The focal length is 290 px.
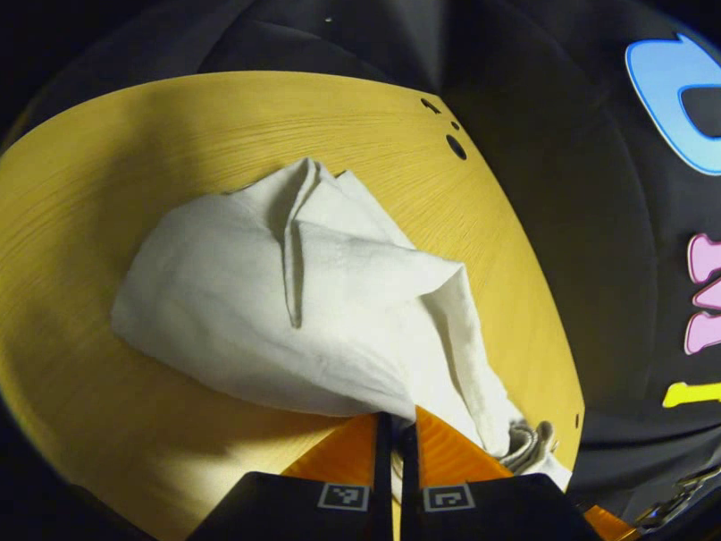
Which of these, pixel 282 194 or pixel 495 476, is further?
pixel 282 194

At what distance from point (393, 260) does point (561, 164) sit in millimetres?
419

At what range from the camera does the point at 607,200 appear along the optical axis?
0.340 metres

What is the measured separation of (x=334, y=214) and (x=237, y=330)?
10.3 centimetres

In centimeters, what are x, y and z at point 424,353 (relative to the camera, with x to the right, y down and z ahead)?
(4.5, 6.7, 19.2)

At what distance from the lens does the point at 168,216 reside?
0.120m

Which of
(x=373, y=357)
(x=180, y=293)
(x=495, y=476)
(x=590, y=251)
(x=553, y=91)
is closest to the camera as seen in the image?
(x=495, y=476)

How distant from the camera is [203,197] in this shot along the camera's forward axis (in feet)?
0.438

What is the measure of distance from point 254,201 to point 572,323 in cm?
65.9

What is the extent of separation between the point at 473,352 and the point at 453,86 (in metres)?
0.532

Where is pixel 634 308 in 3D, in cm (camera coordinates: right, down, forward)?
(53.7, 7.8, 36.5)

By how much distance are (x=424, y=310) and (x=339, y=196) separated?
4.41 inches

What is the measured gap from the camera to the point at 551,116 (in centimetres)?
32.5

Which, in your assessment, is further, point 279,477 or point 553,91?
point 553,91

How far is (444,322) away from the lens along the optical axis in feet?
0.686

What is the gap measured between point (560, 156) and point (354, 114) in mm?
359

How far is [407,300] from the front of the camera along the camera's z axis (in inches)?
7.80

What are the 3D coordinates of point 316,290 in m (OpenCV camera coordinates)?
(-0.024, 0.012, 0.153)

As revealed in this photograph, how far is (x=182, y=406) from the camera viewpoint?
10.3 cm

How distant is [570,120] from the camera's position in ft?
1.000

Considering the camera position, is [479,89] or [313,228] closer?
[313,228]

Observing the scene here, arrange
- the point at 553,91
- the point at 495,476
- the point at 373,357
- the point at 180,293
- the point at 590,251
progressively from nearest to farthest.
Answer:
the point at 495,476 → the point at 180,293 → the point at 373,357 → the point at 553,91 → the point at 590,251

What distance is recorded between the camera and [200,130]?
0.477 feet
